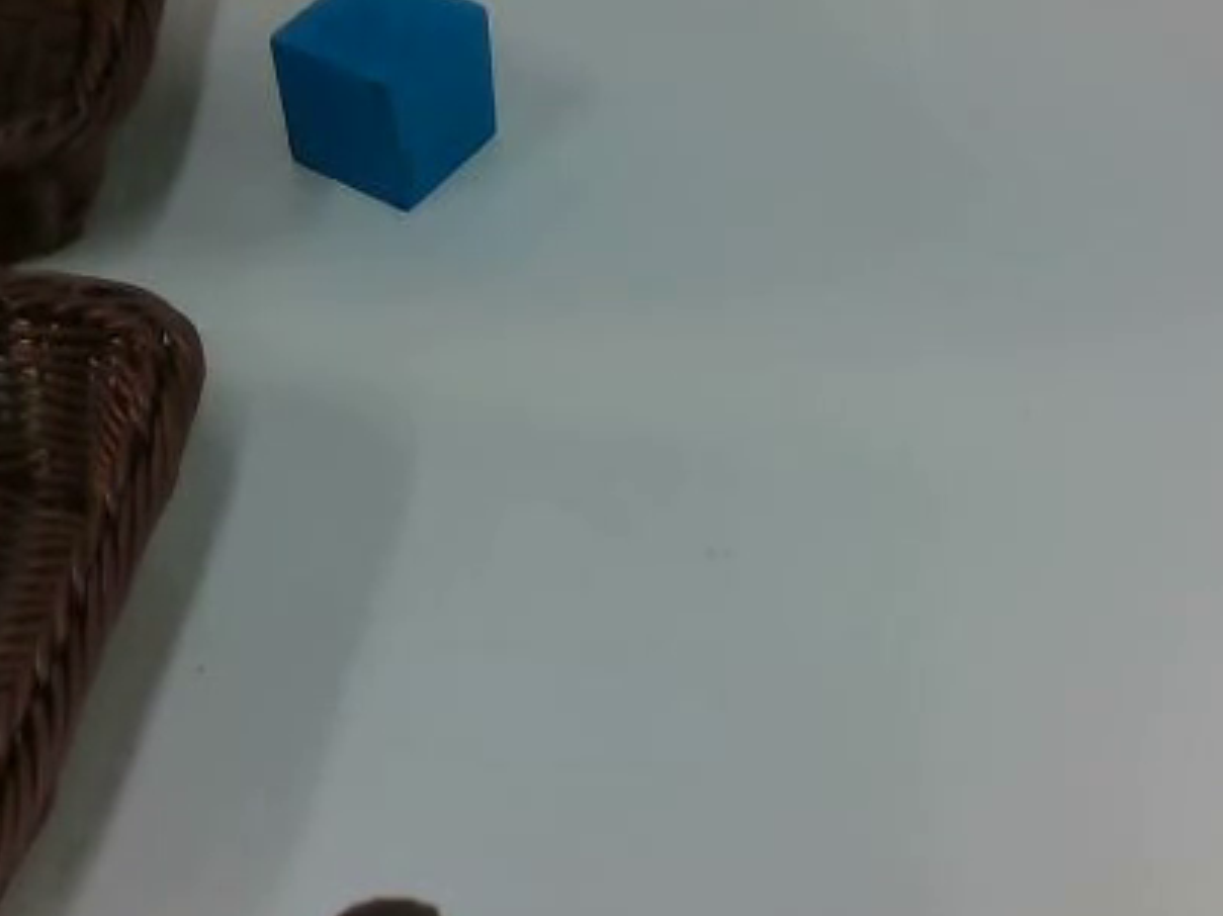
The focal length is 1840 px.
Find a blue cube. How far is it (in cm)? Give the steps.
Pixel: (386, 62)
Edges: (277, 34), (494, 130)
Span in pixels = sqrt((494 - 277)^2 + (130 - 34)^2) = 237 px
True span: about 7.6 cm
Distance from the camera = focal length * true span / span in pixels = 1840 * 7.6 / 237 = 59.0 cm
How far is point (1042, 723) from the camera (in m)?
0.450
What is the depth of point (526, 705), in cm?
46.2
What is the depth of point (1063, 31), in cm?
62.8
